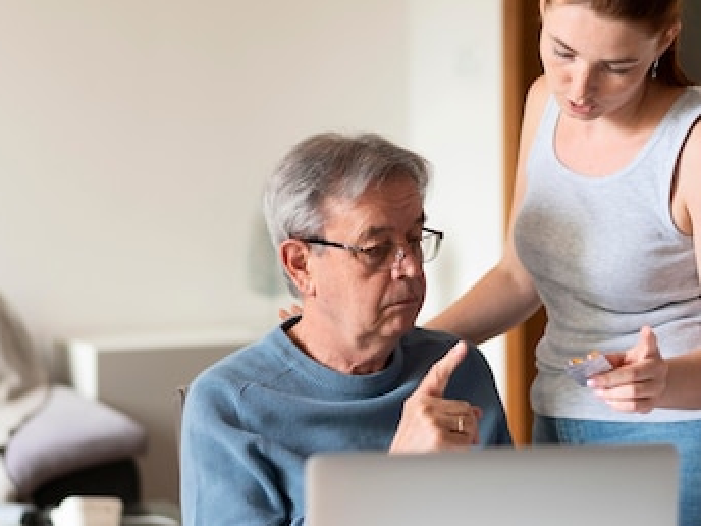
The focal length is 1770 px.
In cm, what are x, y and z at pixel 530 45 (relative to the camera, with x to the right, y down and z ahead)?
(53, -63, 519)

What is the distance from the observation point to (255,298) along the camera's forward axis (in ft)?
18.0

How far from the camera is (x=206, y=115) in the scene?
5433mm

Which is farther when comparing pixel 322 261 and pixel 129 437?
pixel 129 437

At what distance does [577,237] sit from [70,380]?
305 centimetres

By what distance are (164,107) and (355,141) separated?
327 centimetres

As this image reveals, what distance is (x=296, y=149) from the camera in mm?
2170

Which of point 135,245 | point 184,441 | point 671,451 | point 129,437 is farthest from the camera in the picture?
point 135,245

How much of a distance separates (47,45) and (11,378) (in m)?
1.00

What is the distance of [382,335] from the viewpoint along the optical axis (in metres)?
2.14

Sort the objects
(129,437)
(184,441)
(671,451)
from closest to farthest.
(671,451), (184,441), (129,437)

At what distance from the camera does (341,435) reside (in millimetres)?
2103

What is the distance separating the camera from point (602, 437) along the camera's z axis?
226 centimetres

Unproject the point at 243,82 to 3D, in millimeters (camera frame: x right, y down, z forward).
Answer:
(-329, -554, 5485)

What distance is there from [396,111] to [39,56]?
3.90 ft

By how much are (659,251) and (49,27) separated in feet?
10.8

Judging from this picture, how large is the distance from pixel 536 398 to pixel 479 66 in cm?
305

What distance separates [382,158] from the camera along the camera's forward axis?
214 cm

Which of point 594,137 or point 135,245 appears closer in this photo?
point 594,137

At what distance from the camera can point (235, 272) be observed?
548cm

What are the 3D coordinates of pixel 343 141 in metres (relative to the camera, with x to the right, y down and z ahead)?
(-0.01, -0.15, 2.16)

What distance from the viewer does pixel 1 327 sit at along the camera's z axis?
16.4 feet

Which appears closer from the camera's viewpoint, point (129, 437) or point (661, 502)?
point (661, 502)
